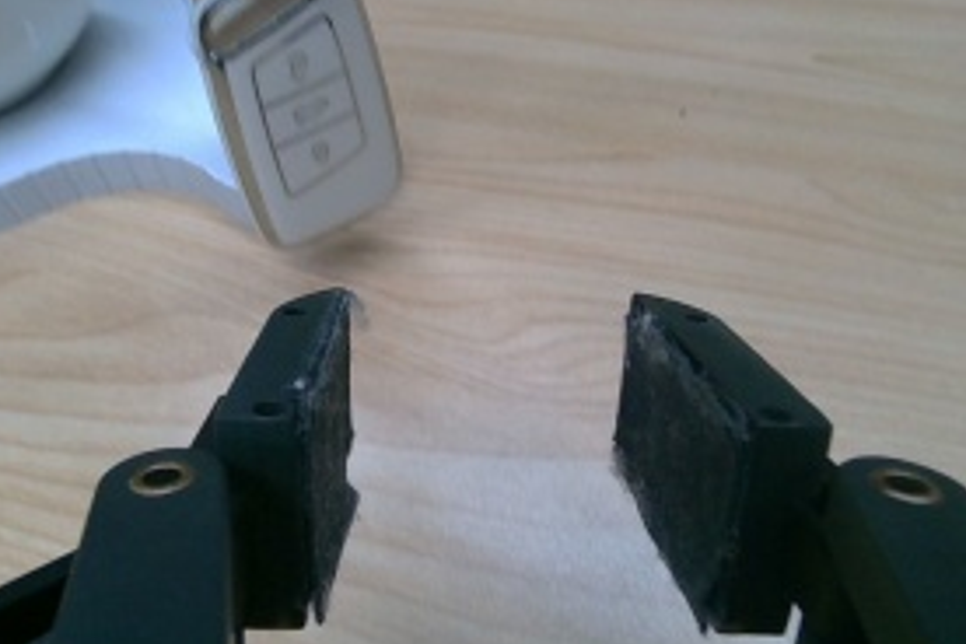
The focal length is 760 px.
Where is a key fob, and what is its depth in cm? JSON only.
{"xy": [299, 99], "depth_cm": 16.9}
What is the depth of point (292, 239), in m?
0.187
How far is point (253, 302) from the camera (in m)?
0.209
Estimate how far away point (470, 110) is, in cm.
25.2
